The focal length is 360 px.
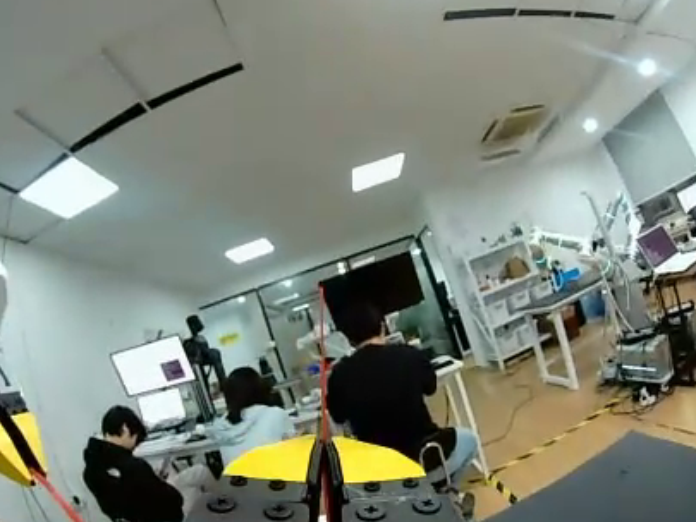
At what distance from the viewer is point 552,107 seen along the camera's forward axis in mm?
3343

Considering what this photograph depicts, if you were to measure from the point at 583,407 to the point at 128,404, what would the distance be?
161.80 inches

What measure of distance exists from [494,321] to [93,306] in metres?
4.722

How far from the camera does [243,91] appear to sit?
1.999 meters

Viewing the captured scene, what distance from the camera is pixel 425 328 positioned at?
233.87 inches

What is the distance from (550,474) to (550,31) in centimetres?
300.9

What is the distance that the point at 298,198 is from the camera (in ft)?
12.698

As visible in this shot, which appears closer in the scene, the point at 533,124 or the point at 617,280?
the point at 617,280

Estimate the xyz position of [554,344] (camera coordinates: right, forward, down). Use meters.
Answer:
(2.640, 3.991, 1.013)

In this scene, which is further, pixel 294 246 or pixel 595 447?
pixel 294 246

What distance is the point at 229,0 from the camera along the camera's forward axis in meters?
1.309

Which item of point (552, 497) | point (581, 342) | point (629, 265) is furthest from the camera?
point (581, 342)

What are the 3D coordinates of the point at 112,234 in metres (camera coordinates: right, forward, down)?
(-2.268, 2.976, -0.291)

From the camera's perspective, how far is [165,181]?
258.2 centimetres

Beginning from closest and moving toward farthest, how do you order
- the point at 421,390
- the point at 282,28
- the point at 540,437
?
1. the point at 421,390
2. the point at 282,28
3. the point at 540,437

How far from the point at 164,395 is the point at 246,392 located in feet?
3.774

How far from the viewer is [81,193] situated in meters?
2.126

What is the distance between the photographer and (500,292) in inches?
174.40

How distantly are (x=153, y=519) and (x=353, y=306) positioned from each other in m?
1.396

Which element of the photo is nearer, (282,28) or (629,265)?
(282,28)

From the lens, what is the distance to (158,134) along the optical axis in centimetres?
203.5

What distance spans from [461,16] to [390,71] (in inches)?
25.58

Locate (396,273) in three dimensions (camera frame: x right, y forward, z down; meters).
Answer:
(0.301, 2.259, 0.079)
